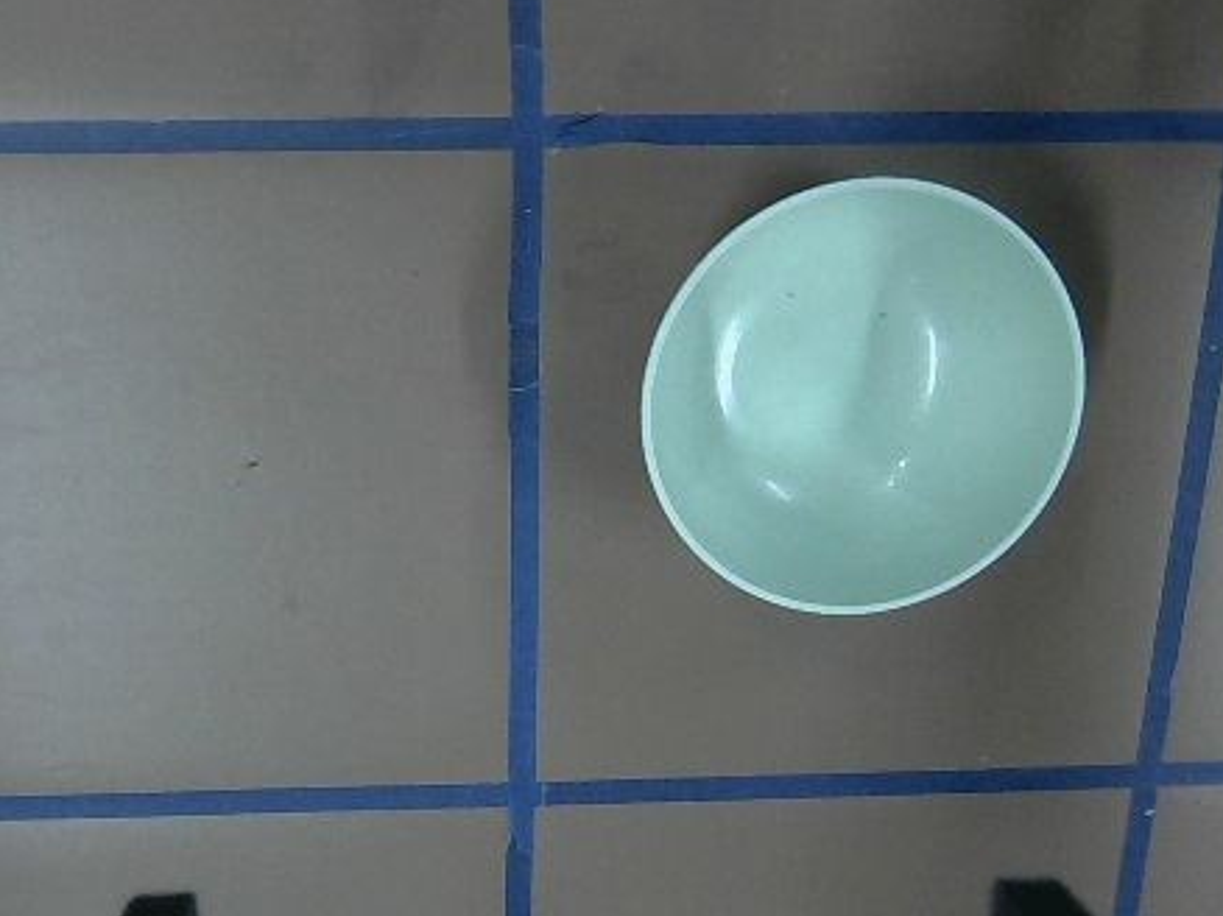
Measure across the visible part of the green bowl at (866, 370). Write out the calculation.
True size ≈ 13.5 cm
Edges: (702, 557), (1024, 235)
Apparent size = √((1024 − 702)² + (557 − 235)²) = 455 px
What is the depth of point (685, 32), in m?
0.413
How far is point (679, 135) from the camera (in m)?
0.422
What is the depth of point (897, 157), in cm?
42.7
